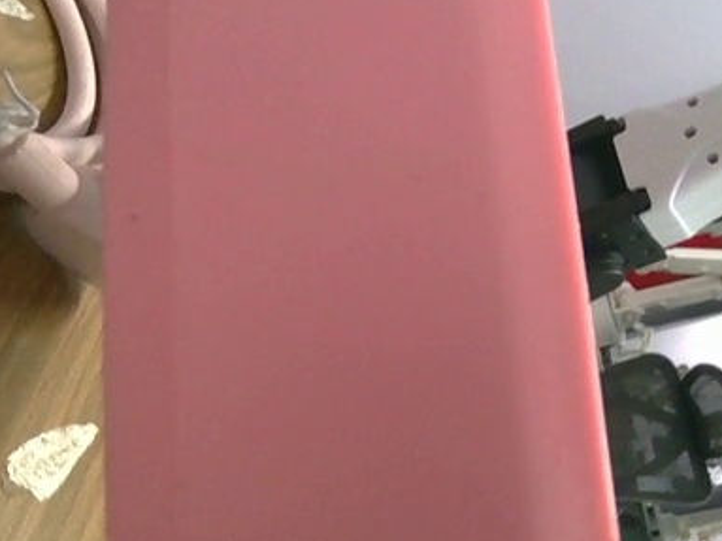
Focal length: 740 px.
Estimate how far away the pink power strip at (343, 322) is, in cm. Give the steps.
True size ~ 3.3 cm
Edges: (108, 323), (588, 321)
Size in the image = sqrt((588 - 108)**2 + (323 - 321)**2) = 480 px
Depth = focal length * true size / size in the image = 740 * 3.3 / 480 = 5.1 cm
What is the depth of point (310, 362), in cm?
4.9
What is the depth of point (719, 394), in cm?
239.4
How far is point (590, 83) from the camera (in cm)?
70.4
